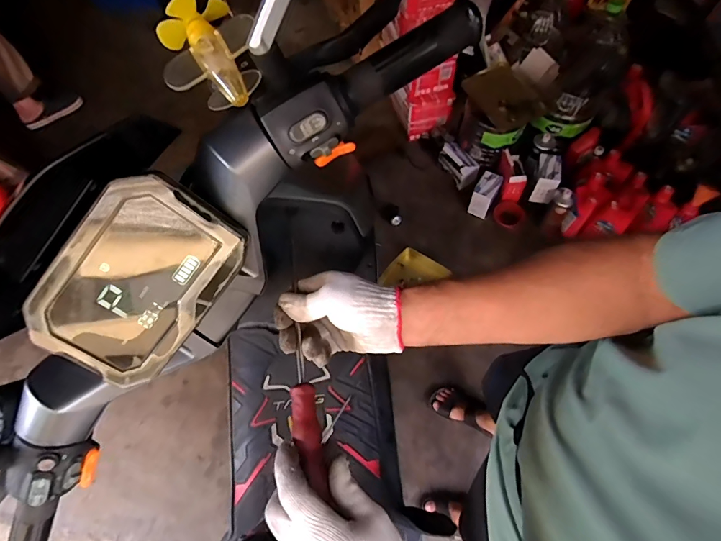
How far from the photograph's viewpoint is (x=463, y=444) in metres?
1.33

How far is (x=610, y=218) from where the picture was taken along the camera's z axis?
1.54 metres

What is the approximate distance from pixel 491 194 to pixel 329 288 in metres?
1.46

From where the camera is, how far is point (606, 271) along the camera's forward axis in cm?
35.4

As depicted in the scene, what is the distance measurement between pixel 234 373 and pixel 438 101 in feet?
4.94

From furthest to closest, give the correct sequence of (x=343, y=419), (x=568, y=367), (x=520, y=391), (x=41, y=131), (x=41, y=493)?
(x=41, y=131) → (x=343, y=419) → (x=520, y=391) → (x=568, y=367) → (x=41, y=493)

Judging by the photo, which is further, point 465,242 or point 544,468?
point 465,242

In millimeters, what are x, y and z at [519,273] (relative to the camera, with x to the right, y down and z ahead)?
(147, 2, 371)

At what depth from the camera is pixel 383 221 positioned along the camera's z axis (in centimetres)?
173.9

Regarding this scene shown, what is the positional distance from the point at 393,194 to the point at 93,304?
5.195ft

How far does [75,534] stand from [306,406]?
148.5cm

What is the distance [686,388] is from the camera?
0.809 feet

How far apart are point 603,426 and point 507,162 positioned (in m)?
1.51

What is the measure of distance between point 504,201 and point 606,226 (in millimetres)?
401

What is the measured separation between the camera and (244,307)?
1.315 ft

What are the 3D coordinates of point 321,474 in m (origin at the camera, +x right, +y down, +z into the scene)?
(-0.033, 0.171, 0.335)

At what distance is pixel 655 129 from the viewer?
5.644 ft

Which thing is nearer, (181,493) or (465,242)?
(181,493)

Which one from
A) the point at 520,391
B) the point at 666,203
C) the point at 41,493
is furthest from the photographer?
the point at 666,203

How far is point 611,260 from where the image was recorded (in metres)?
0.35

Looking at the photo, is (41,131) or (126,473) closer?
(126,473)

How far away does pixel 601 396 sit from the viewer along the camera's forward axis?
1.146 feet

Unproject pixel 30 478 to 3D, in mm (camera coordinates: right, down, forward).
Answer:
(-286, 180, 347)
